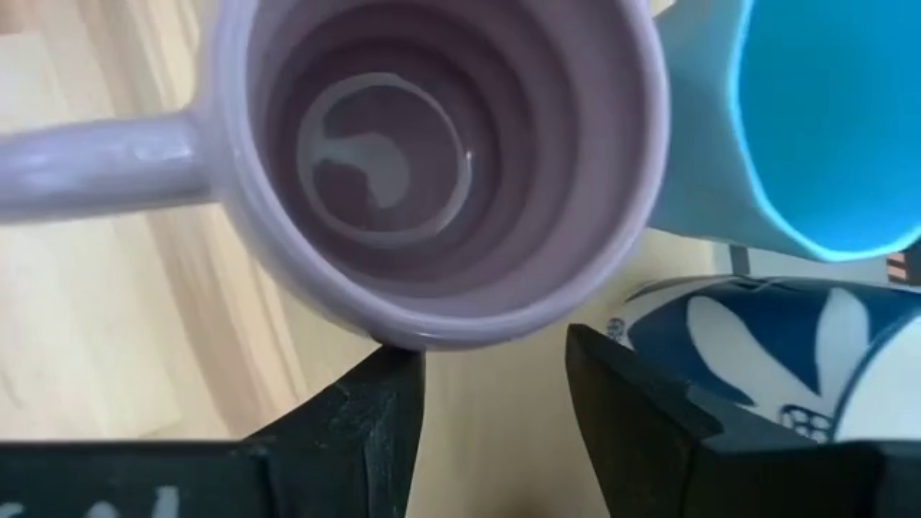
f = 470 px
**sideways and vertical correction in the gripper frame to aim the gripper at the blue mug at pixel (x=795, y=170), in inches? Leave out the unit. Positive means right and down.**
4.0, -1.2

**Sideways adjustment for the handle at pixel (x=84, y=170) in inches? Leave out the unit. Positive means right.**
-2.7

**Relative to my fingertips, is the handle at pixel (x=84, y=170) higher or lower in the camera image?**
higher

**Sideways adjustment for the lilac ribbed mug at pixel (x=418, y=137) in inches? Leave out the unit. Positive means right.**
-0.8

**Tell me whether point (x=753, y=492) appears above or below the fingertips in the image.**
below

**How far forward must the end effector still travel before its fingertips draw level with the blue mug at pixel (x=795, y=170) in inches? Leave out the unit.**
2.3

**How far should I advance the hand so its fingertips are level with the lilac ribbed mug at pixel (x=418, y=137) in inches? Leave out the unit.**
1.5

